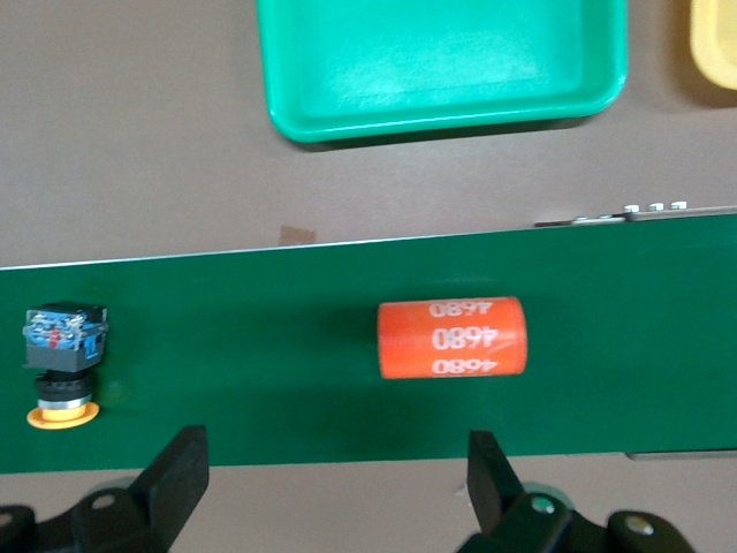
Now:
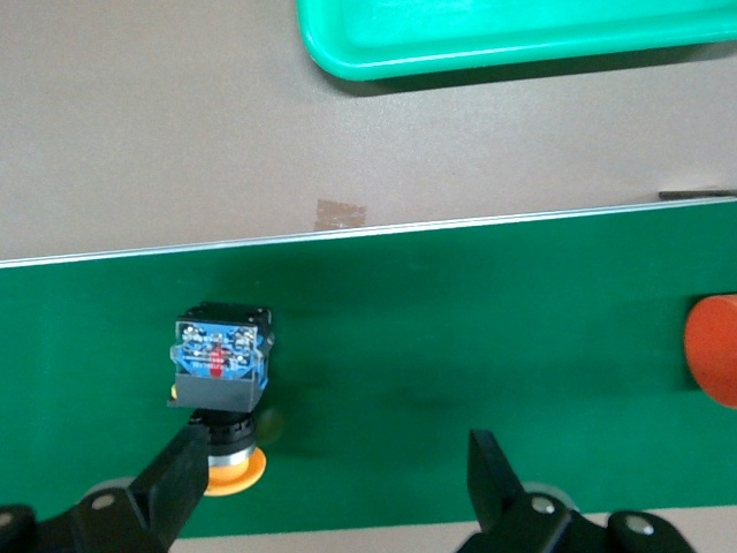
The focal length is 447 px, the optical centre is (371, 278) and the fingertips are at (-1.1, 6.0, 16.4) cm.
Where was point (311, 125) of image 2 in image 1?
[276, 172]
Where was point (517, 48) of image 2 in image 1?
[416, 122]
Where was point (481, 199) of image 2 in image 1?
[401, 226]
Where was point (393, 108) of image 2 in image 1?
[336, 160]
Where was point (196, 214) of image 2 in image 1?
[192, 235]
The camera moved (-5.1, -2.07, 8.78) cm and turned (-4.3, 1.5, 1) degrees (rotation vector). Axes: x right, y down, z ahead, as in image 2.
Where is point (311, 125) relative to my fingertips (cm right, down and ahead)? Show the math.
Same point in image 1: (276, 172)
Lens distortion: small
Corrected for the turn = (276, 172) rotated by (4.3, -1.5, -1) degrees = (259, 137)
Shift in x = 259 - 311 = -52 px
Pixels from centre = 259 - 371 = -112 px
Depth = (focal length × move right - pixels from centre × move ahead) / shift = (447 × (-5.1) - (-112) × 8.78) / (-52) = (-2279.7 - (-983.36)) / (-52) = -1296.34 / (-52) = 24.9 cm
Right of the camera = (x - centre x) × depth / focal length = (311 - 371) × 24.9 / 447 = -3.3 cm
Down from the camera = (y - centre y) × depth / focal length = (125 - 278) × 24.9 / 447 = -8.5 cm
From the fingertips = (right, down, depth) - fingertips = (-3.3, -8.5, 24.9) - (-1.1, 6.0, 16.4) = (-2.2, -14.5, 8.5) cm
Between the fingers? no
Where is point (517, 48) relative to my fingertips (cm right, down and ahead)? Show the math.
Same point in image 1: (416, 122)
Lens distortion: small
Corrected for the turn = (416, 122) rotated by (4.3, -1.5, -1) degrees = (402, 83)
Shift in x = 402 - 517 = -115 px
Pixels from centre = 402 - 371 = 31 px
Depth = (focal length × move right - pixels from centre × move ahead) / shift = (447 × (-5.1) - 31 × 8.78) / (-115) = (-2279.7 - 272.18) / (-115) = -2551.88 / (-115) = 22.2 cm
Right of the camera = (x - centre x) × depth / focal length = (517 - 371) × 22.2 / 447 = 7.3 cm
Down from the camera = (y - centre y) × depth / focal length = (48 - 278) × 22.2 / 447 = -11.4 cm
From the fingertips = (right, down, depth) - fingertips = (7.3, -11.4, 22.2) - (-1.1, 6.0, 16.4) = (8.4, -17.4, 5.8) cm
Between the fingers? no
